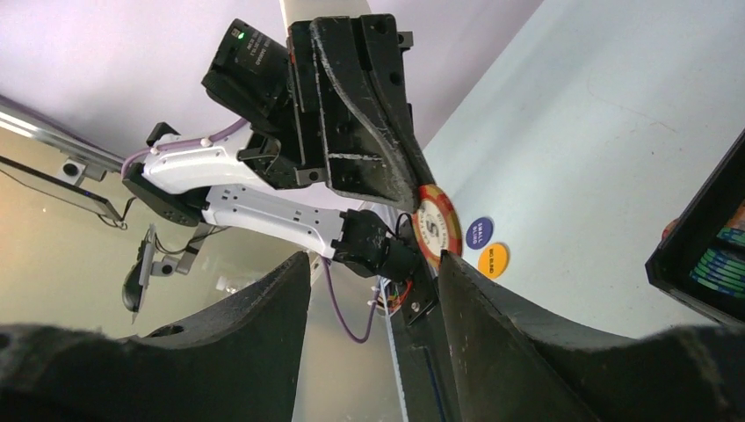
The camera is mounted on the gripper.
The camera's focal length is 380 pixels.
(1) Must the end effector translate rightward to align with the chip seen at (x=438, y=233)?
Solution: yes
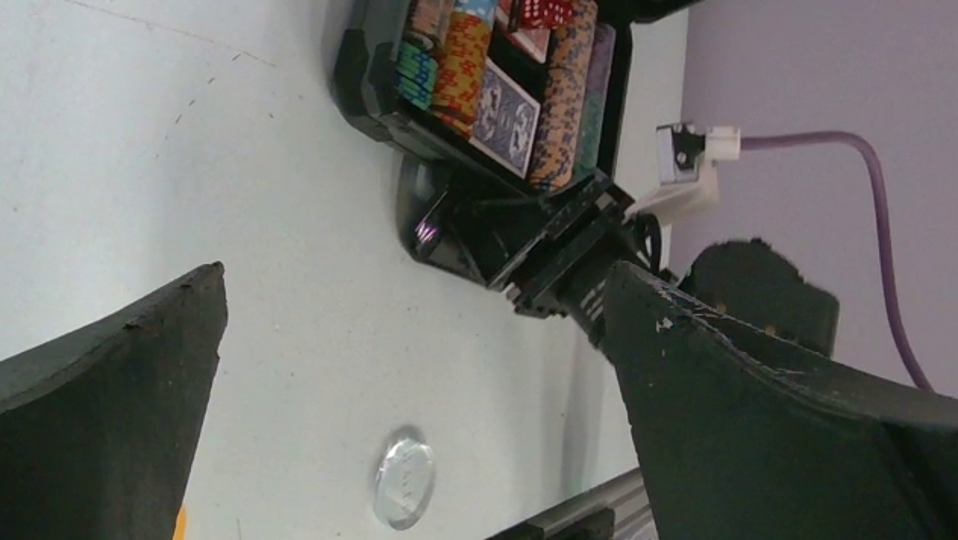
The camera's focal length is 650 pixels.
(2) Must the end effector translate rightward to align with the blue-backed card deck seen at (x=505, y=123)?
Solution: yes
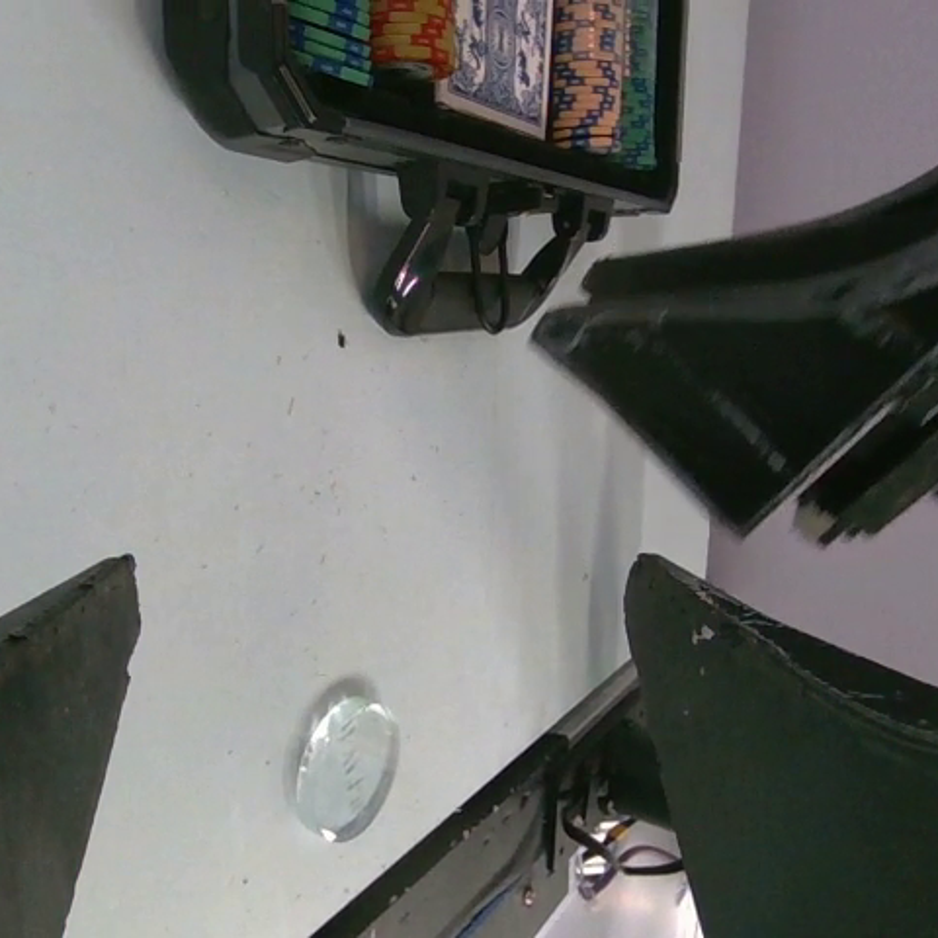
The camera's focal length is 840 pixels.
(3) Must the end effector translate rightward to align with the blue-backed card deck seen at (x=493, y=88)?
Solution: yes
